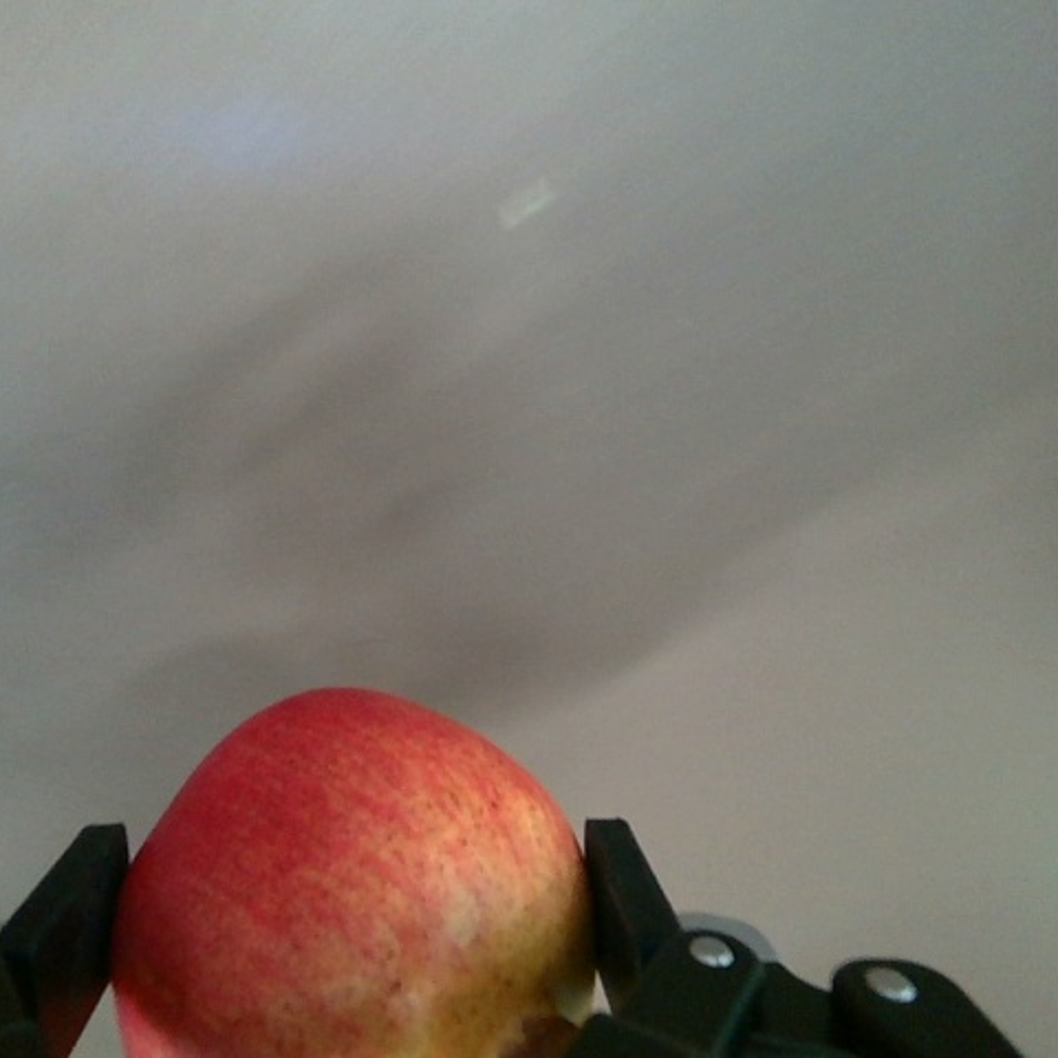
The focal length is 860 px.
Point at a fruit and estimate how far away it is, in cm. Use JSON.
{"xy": [360, 887], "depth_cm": 11.9}
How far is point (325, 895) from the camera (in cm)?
11.9
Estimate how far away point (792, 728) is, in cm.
24.8
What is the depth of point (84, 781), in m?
0.22
